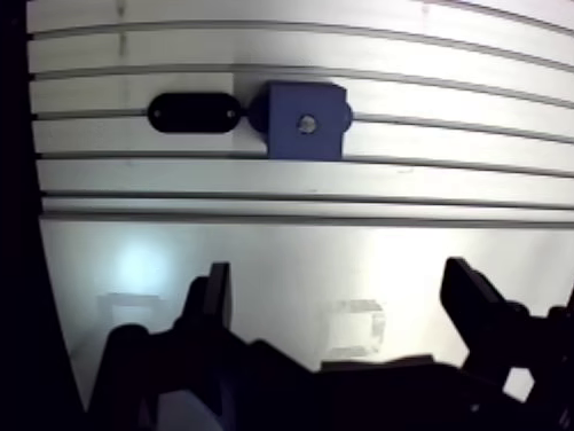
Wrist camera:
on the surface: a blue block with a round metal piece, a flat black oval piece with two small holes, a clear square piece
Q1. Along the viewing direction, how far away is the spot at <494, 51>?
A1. around 48.1 centimetres

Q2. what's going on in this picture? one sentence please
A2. a black gripper is held over a pale surface with long grooves, where a blue block with a round metal piece in it sits next to a flat black oval piece.

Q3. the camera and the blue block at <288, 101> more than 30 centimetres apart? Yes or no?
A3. yes

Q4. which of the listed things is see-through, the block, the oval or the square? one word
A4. square

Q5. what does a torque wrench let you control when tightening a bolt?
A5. how tight it gets

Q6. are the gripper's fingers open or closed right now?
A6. they're open, with a wide gap between them.

